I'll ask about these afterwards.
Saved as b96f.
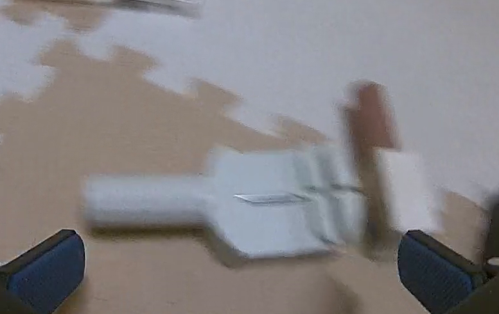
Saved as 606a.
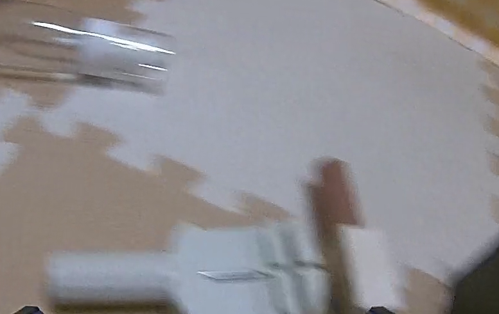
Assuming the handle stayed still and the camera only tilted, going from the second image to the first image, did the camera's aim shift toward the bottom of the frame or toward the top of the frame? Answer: toward the bottom of the frame
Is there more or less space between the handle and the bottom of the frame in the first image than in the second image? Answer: more
